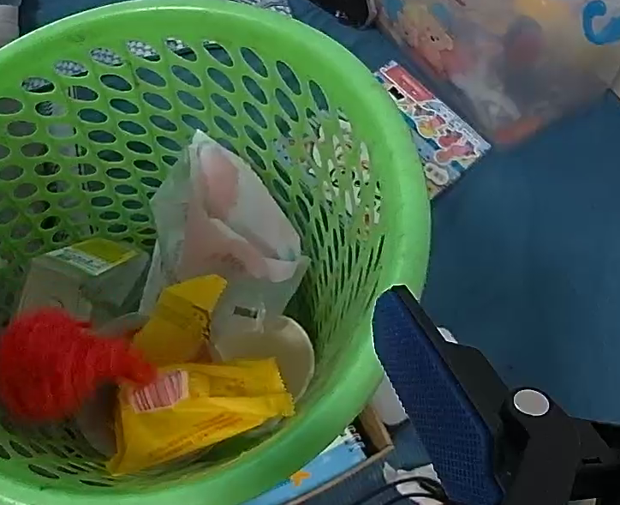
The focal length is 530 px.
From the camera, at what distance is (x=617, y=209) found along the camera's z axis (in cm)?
55.7

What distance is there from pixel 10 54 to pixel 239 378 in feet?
0.72

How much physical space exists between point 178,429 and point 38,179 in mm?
193

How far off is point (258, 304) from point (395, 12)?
0.48 m

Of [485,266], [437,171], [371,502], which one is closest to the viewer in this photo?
[371,502]

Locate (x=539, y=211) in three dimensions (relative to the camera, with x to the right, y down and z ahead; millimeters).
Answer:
(262, -34, 558)

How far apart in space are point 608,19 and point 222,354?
46.0cm

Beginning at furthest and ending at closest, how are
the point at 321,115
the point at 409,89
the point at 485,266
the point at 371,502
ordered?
1. the point at 409,89
2. the point at 485,266
3. the point at 371,502
4. the point at 321,115

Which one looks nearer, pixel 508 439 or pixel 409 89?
pixel 508 439

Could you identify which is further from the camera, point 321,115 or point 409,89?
point 409,89

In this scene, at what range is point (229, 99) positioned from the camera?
12.30 inches

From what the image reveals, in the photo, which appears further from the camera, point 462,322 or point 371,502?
point 462,322

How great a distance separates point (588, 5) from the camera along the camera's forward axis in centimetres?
40.6

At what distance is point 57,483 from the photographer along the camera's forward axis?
0.17m

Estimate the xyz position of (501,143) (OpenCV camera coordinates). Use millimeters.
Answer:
(235, -118, 599)

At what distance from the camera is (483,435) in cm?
7.8

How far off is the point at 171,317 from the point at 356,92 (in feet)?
0.49

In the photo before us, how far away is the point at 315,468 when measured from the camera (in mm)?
373

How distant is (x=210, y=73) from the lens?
0.30m

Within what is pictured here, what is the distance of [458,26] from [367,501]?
1.586 ft

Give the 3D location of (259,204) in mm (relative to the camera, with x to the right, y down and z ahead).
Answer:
(-31, -29, 320)

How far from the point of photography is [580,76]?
0.54m

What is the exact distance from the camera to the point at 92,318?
283mm
